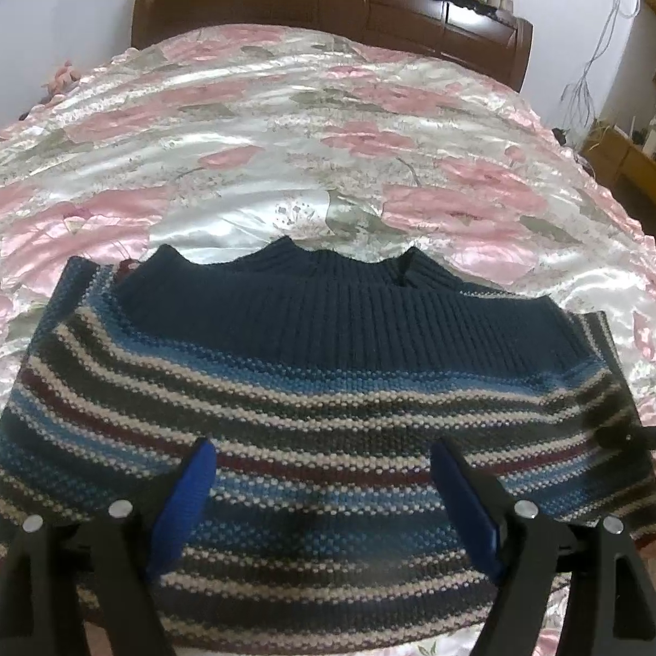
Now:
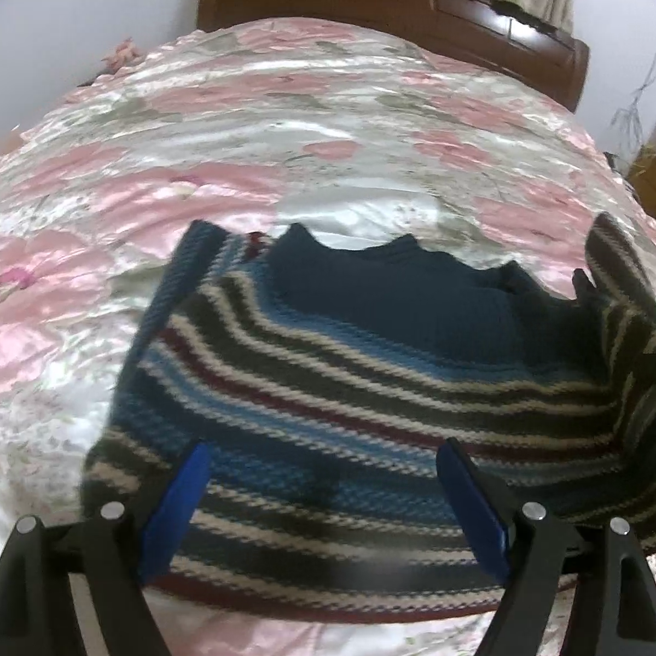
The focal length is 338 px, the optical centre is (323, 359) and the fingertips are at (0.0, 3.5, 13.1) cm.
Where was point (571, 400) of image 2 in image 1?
[470, 409]
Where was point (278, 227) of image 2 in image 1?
[150, 251]
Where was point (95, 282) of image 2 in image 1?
out of view
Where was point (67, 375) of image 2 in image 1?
out of view
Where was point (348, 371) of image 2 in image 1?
[187, 395]
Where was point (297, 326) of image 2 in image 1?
[146, 353]
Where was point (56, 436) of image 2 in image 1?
out of view
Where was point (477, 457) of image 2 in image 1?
[336, 484]
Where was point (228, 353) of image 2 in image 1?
[81, 387]
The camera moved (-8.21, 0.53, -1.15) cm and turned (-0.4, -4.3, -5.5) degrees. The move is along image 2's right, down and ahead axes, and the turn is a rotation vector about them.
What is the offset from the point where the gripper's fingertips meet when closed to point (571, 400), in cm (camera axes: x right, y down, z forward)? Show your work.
Same point in image 1: (470, 409)
Lens distortion: too large to triangulate
Estimated depth: about 19.7 cm
Right of the camera: about 18.2 cm
Down from the camera: about 3.1 cm
Offset = (right, down, depth) - fingertips = (18.2, 3.1, 19.7) - (0.0, 3.5, 13.1) = (18.2, -0.4, 6.6) cm
Is that point where the fingertips would close? no
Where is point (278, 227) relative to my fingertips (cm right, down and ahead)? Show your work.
Same point in image 1: (150, 251)
Lens distortion: too large to triangulate
Estimated depth: about 27.7 cm
Right of the camera: about -3.9 cm
Down from the camera: about -11.4 cm
Offset = (right, down, depth) - fingertips = (-3.9, -11.4, 27.7) - (0.0, 3.5, 13.1) = (-3.9, -14.9, 14.6) cm
Is that point where the fingertips would close? no
